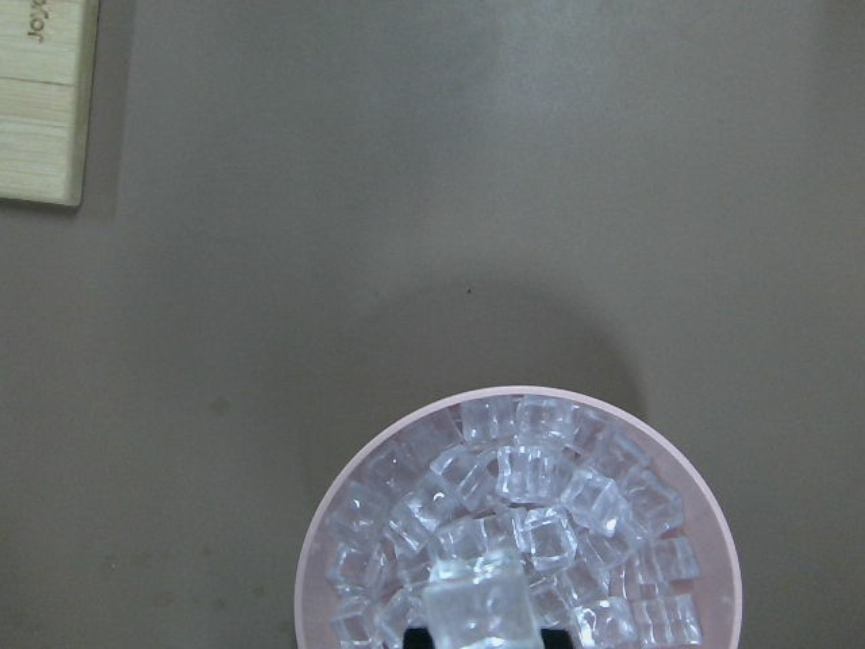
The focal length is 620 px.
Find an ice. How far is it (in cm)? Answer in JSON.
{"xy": [476, 601], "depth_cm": 14.5}
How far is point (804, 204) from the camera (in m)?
0.359
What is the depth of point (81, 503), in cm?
37.4
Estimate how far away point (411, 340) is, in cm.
36.6
